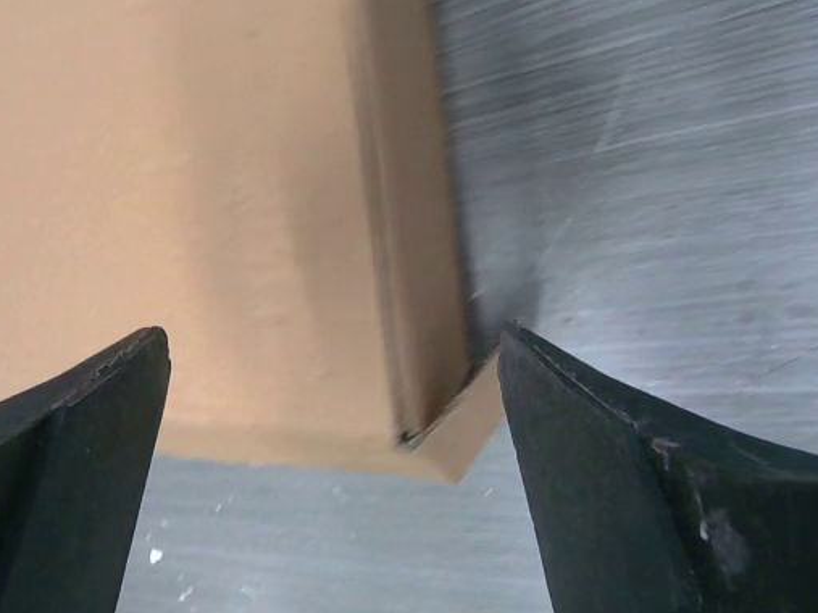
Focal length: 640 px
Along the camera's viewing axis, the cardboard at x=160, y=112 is 21 centimetres out.
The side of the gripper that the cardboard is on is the left.
